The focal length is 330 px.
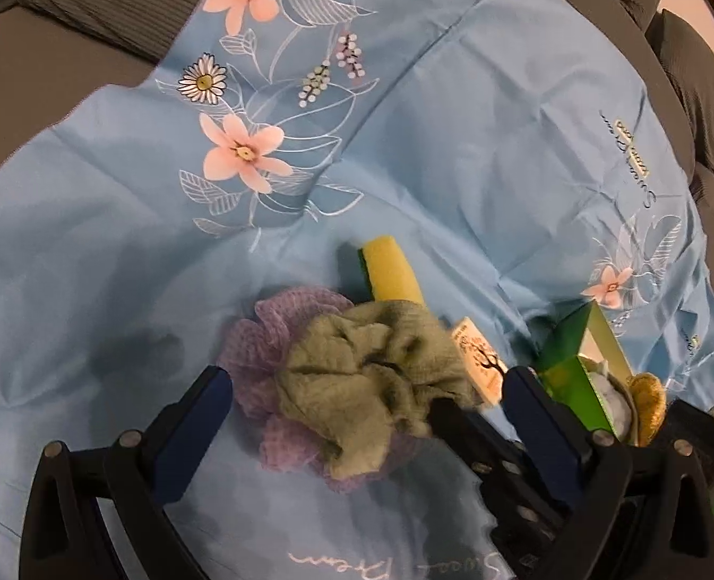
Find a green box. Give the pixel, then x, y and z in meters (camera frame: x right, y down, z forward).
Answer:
[578,370], at (0.215, 0.082, 0.258)

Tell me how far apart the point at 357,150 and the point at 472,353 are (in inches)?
9.48

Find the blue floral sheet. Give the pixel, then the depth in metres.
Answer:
(424, 142), 0.313 metres

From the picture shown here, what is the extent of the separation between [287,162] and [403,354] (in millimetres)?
249

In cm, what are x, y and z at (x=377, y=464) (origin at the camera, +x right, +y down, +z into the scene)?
(0.8, 7.8, 13.0)

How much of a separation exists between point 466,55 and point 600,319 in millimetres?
404

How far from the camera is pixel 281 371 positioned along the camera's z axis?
13.4 cm

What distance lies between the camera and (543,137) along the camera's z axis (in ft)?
0.94

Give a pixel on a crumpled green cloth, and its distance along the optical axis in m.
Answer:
[366, 354], 0.146 m

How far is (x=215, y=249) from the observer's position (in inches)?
7.78

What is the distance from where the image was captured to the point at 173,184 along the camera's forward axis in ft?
0.73

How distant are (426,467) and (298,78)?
367 mm

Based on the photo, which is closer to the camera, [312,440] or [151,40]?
[312,440]

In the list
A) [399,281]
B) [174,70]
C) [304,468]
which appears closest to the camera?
[304,468]

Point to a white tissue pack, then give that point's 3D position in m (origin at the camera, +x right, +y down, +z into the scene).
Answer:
(480, 360), at (0.103, 0.060, 0.256)

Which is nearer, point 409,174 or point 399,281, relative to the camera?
point 399,281

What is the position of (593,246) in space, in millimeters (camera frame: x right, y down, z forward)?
(312, -54, 344)

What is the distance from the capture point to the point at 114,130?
0.18 metres

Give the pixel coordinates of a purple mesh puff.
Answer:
(265, 333)

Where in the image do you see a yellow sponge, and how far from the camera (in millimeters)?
(392,269), 214 millimeters

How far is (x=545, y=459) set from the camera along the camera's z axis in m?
0.07

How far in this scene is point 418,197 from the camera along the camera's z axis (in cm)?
35.6

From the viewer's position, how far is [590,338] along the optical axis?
401mm
